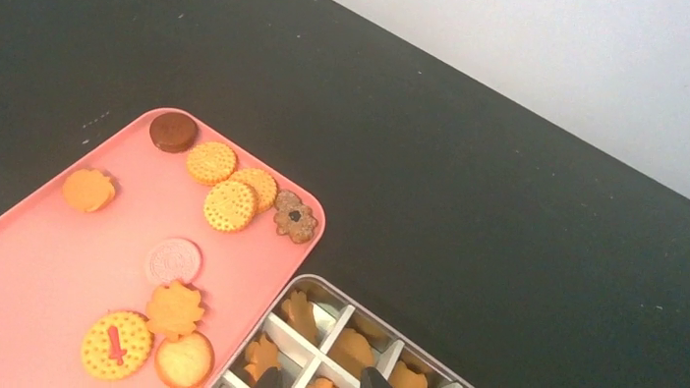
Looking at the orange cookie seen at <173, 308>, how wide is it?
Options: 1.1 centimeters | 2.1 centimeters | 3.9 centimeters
3.9 centimeters
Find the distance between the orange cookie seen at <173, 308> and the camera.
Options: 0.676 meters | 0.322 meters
0.322 meters
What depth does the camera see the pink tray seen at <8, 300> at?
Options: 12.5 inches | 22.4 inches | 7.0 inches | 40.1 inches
12.5 inches
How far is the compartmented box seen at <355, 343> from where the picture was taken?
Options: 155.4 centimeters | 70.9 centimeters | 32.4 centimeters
32.4 centimeters
